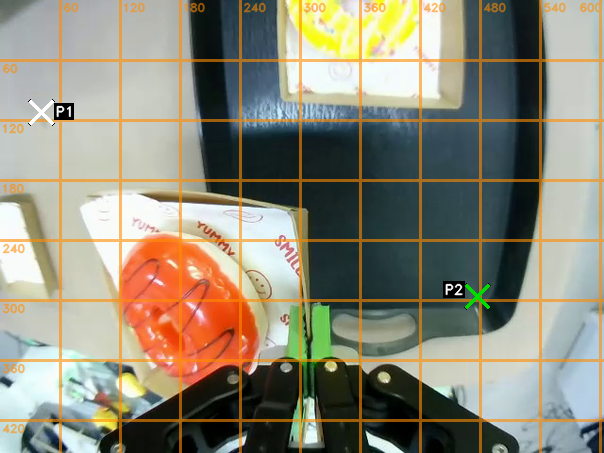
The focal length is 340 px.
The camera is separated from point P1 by 29 cm.
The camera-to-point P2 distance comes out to 31 cm.
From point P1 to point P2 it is 52 cm.
